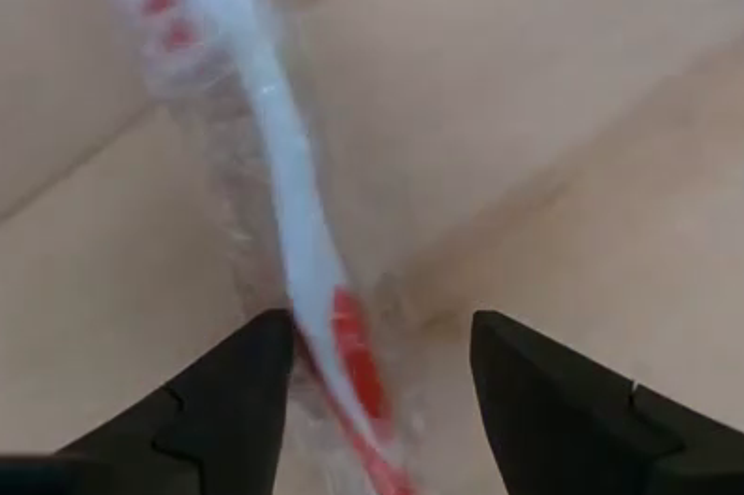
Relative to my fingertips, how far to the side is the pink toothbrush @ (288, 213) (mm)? 17 millimetres to the left
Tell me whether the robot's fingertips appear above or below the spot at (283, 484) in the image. above
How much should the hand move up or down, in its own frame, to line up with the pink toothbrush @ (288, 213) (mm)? 23 millimetres up
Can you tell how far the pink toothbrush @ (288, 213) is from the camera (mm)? 106 millimetres
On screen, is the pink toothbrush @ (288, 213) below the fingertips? no
